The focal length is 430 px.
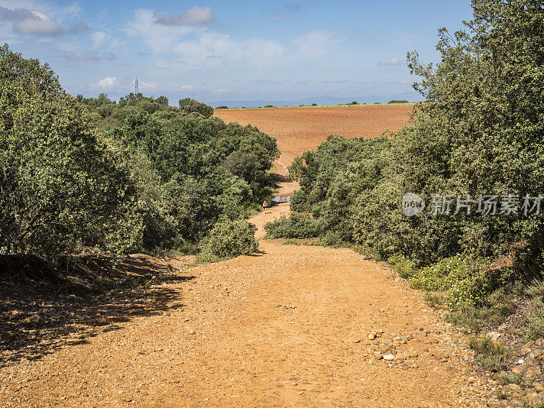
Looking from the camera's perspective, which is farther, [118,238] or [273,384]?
[118,238]

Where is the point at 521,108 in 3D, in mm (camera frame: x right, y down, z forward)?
(5202, -2000, 9145)

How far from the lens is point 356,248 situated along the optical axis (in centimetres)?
2114

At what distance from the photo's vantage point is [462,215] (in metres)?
10.6

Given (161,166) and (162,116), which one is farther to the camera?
(162,116)

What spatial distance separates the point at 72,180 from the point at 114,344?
445 centimetres

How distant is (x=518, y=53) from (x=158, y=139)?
79.4ft

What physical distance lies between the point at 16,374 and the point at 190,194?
67.2 feet

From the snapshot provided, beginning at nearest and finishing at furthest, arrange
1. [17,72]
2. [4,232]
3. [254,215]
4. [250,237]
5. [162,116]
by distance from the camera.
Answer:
1. [4,232]
2. [250,237]
3. [17,72]
4. [254,215]
5. [162,116]

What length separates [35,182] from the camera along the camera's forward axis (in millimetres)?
9846

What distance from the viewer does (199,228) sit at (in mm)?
27001

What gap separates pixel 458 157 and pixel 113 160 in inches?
364

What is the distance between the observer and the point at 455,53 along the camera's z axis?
14581mm

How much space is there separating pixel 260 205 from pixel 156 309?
36113mm

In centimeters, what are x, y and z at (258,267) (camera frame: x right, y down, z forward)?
(-47, 222, 1512)

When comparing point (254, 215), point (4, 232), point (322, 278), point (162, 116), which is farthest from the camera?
point (162, 116)

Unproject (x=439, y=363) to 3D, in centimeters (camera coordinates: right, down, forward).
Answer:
(286, 272, 747)

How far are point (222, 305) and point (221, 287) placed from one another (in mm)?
1543

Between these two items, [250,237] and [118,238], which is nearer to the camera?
[118,238]

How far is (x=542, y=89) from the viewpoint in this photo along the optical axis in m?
8.78

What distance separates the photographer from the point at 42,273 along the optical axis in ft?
37.7

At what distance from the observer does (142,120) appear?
30.8m

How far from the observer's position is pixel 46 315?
9.05 m
